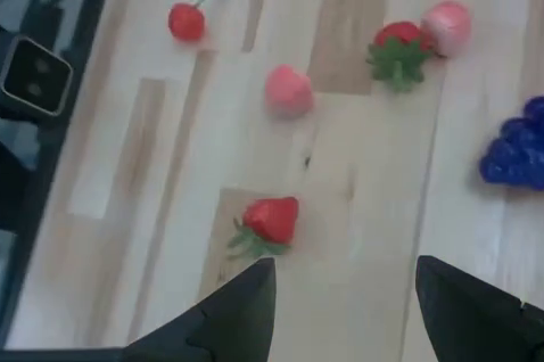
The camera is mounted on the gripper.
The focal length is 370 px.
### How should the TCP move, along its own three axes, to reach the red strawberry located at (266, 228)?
Left by 0.036 m, then down by 0.030 m, then forward by 0.098 m

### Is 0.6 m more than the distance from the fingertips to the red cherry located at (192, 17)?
Yep

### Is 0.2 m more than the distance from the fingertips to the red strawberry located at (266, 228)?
Yep

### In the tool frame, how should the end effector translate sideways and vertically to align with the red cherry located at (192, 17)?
Left by 0.096 m, then up by 0.090 m

